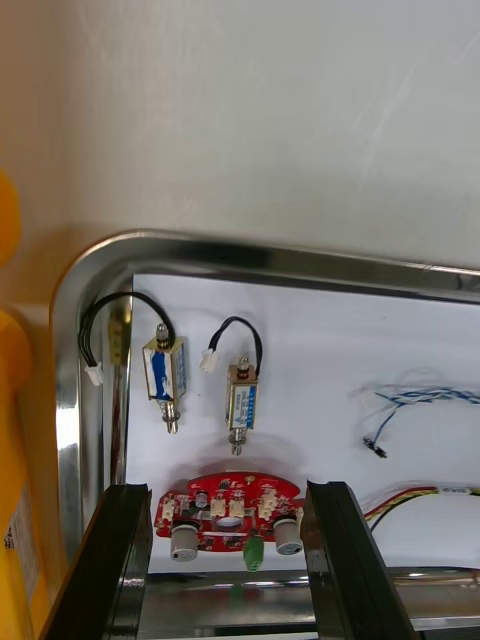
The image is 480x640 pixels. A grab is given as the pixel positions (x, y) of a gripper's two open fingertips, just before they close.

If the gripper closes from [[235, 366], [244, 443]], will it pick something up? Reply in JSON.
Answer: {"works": false, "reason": "slips"}

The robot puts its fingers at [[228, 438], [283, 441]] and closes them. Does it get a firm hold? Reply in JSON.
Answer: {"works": false, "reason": "slips"}

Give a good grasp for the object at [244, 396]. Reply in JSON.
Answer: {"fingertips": [[205, 403], [274, 404]]}

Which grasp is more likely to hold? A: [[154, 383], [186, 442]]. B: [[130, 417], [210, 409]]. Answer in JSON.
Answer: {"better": "B", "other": "finger_hits_object"}

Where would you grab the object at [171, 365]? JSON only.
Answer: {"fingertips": [[133, 378], [197, 371]]}

